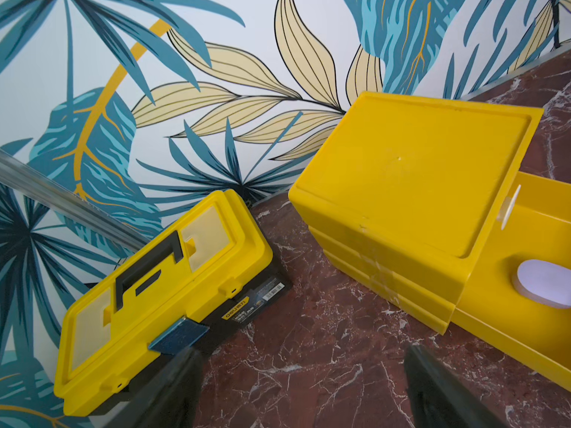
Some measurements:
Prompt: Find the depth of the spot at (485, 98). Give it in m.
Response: ~0.524 meters.

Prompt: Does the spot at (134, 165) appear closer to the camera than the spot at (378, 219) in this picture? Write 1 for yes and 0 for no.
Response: 0

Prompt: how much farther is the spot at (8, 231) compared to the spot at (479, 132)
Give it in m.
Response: ~0.227 meters.

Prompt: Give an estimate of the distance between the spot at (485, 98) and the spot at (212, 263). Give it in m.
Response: ~0.647 meters.

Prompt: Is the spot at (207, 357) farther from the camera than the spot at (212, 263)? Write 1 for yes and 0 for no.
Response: 1

